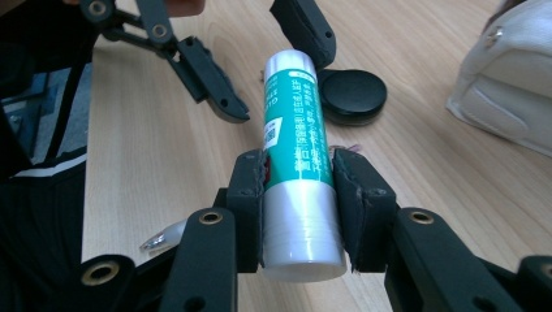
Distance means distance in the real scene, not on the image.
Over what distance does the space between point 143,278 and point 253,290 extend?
101 mm

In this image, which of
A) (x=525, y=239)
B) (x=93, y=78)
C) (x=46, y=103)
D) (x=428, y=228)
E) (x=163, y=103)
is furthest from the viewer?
(x=46, y=103)

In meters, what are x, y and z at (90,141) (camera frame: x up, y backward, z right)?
(0.011, -0.219, -0.144)

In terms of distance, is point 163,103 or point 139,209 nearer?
point 139,209

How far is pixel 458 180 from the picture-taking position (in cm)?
17.8

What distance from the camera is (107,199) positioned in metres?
0.188

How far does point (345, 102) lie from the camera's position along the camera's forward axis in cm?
20.1

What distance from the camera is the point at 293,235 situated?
0.067 m

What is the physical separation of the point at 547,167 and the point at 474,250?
8.2cm

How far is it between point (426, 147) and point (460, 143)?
0.078 ft

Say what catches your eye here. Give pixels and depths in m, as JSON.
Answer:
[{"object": "round black disc", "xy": [352, 94], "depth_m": 0.205}, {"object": "stick", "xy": [293, 130], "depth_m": 0.087}]

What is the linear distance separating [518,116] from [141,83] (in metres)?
0.283

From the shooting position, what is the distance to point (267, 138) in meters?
0.091

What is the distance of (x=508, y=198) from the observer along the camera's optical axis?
16.9cm

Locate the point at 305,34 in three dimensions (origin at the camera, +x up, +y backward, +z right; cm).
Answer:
(5.6, -13.1, 1.4)

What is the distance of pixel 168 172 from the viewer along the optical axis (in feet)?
0.648

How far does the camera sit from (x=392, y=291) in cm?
6.8

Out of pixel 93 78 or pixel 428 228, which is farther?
pixel 93 78
